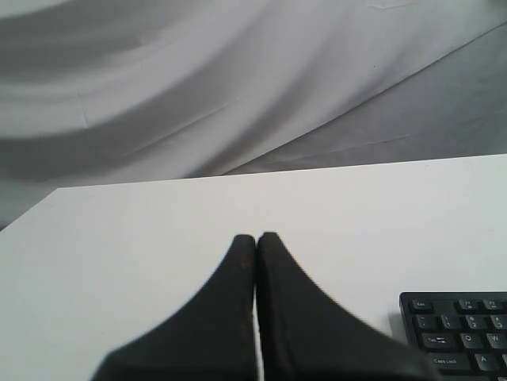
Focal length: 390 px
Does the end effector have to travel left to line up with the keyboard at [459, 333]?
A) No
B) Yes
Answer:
A)
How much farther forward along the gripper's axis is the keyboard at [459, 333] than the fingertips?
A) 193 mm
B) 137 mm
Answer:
B)
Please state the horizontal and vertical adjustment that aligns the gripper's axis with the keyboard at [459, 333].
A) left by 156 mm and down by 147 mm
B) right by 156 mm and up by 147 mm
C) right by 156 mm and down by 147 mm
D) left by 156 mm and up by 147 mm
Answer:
C)
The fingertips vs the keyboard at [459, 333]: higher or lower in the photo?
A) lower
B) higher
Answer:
B)
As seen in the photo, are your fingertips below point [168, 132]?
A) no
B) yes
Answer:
B)
